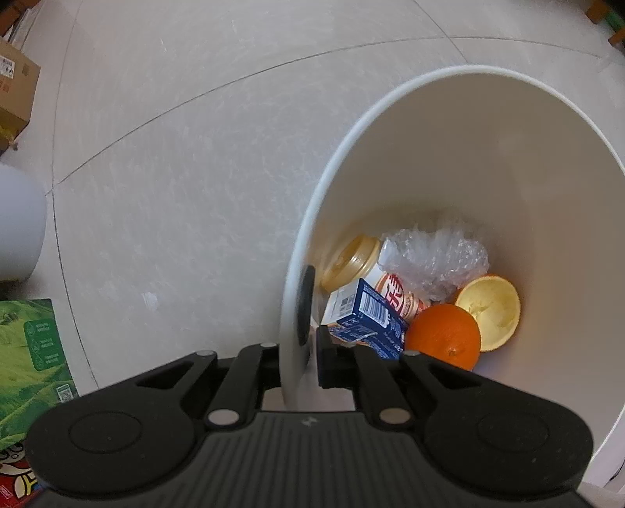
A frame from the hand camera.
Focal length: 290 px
> Which one is more in the foreground, point (559,268) or point (200,71)?
point (559,268)
> Of point (161,349) and point (471,322), which has the smaller depth?
point (471,322)
> Between point (395,47) and point (385,408), which is further from where the shot was taken?
point (395,47)
> What is the true 3D distance from point (395,47) to point (436,299) (cm)? A rough figure will do. Just the number.
41
> What's the camera depth reading for point (436,299) (cm)? A rough figure will do. Just the number.
25
